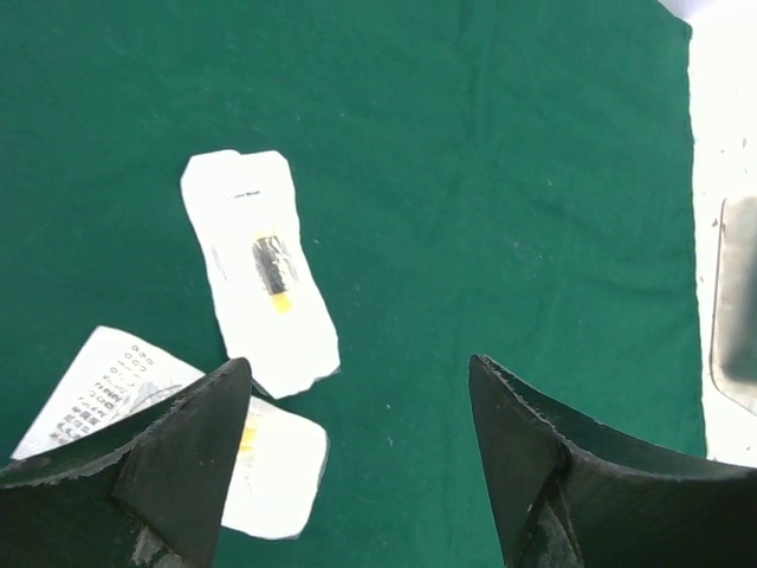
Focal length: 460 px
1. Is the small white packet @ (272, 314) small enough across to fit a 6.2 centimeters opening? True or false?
true
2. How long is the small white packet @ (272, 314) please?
The actual length of the small white packet @ (272, 314) is close to 11.5 centimeters.
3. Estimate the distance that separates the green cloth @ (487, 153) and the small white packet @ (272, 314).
The distance of the green cloth @ (487, 153) from the small white packet @ (272, 314) is about 18.2 centimeters.
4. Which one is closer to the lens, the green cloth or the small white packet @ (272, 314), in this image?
Of the small white packet @ (272, 314) and the green cloth, the one nearer the lens is the small white packet.
